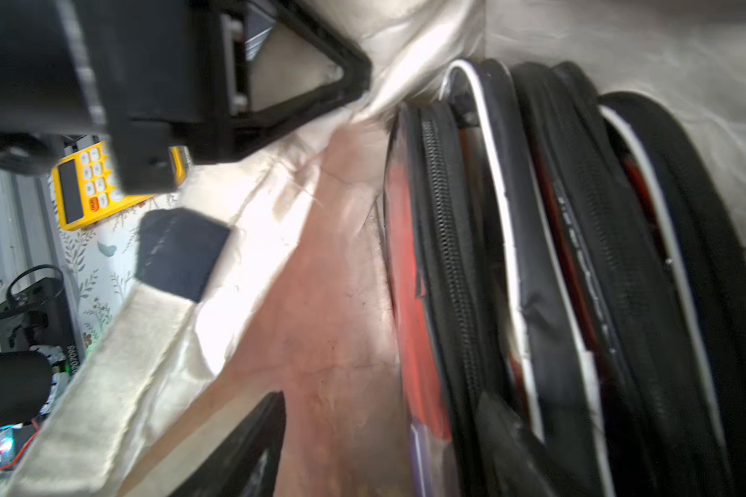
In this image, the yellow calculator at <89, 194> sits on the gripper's left.
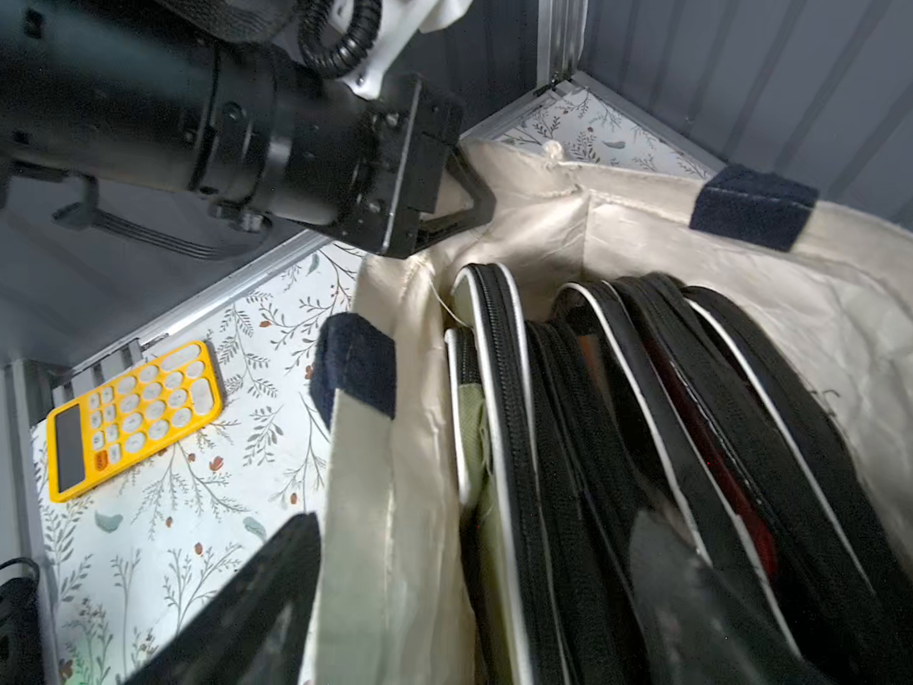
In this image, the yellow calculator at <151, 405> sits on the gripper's left.
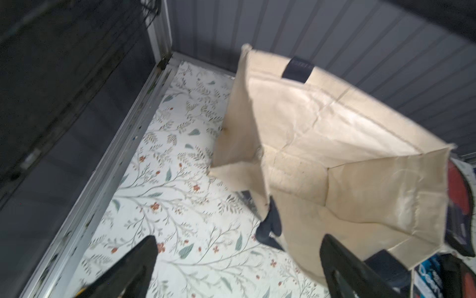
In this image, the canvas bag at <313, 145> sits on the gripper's right.
